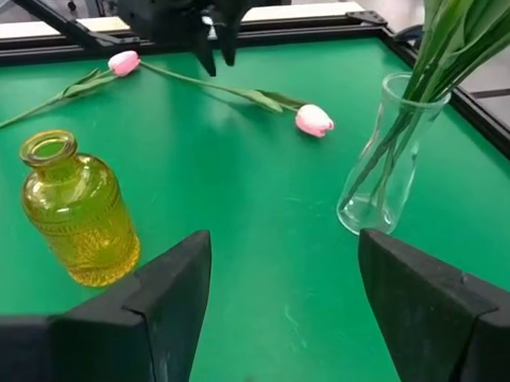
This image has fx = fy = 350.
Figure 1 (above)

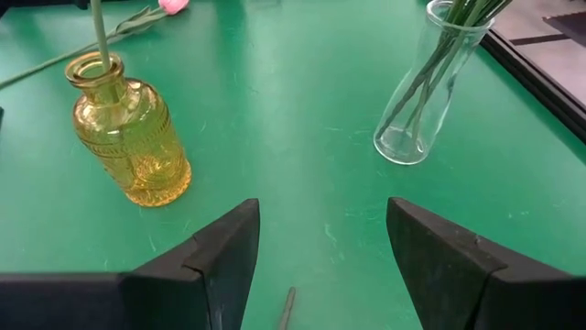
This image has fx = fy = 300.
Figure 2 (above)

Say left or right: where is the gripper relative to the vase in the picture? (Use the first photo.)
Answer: left
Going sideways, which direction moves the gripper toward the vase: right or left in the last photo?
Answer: right
